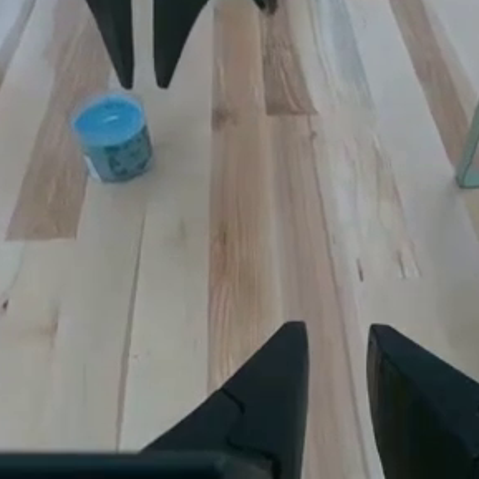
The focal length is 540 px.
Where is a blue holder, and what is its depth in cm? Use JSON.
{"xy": [108, 120], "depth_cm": 36.4}
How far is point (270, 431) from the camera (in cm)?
6.4
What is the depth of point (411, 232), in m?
0.353
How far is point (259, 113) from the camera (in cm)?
42.6
